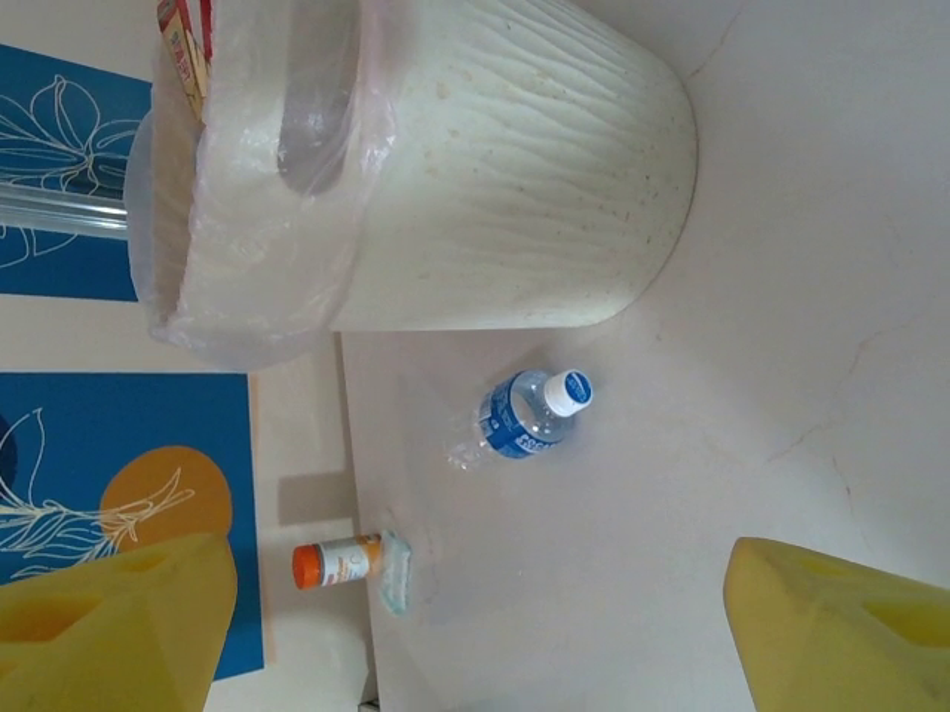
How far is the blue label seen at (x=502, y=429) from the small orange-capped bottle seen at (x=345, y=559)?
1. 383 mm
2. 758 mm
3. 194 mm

1. 383 mm

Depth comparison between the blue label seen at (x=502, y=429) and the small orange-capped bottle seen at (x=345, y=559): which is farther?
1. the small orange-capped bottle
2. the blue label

1. the small orange-capped bottle

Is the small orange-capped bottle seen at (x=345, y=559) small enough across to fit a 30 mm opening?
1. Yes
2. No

2. No

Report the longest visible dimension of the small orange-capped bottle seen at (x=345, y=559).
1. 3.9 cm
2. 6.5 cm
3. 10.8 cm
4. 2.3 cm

3. 10.8 cm

